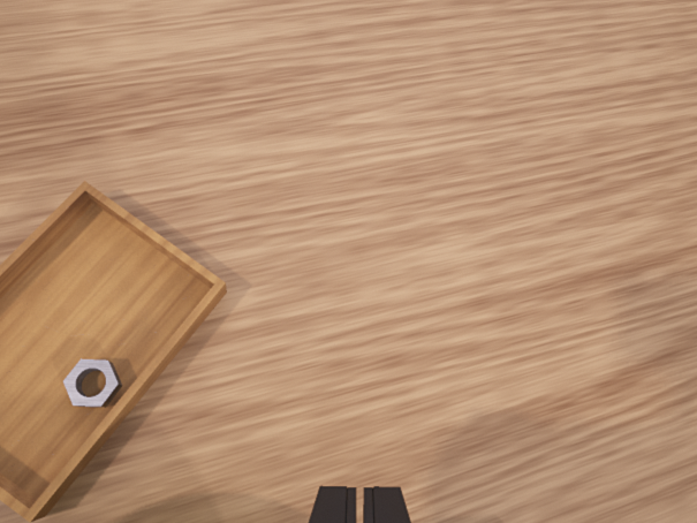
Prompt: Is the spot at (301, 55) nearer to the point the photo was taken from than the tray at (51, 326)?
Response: No.

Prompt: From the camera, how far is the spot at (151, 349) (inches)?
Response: 10.5 inches.

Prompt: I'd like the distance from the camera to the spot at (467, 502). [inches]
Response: 10.8 inches.

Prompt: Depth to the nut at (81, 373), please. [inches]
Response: 9.9 inches.

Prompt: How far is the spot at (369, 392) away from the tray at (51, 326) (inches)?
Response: 5.8 inches.

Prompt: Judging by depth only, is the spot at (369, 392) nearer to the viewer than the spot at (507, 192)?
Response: Yes.

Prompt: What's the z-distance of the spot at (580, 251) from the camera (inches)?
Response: 12.7 inches.

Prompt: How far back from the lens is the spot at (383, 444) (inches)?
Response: 10.8 inches.

